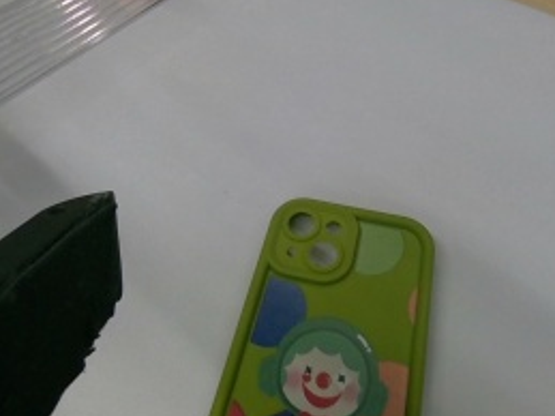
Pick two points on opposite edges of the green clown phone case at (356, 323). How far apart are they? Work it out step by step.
Actual size ≈ 7.3 cm
Edge pixels: (243, 312), (424, 330)
Size in pixels = sqrt((424 - 243)^2 + (330 - 312)^2) = 182 px
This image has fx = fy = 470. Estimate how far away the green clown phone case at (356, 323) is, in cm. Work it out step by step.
Depth = focal length * actual size / size in pixels = 470 * 7.3 / 182 = 18.9 cm
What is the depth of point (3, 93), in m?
0.29
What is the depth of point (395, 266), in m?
0.20
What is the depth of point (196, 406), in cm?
18.1
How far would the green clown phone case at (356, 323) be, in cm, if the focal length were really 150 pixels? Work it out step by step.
Depth = focal length * actual size / size in pixels = 150 * 7.3 / 182 = 6.0 cm
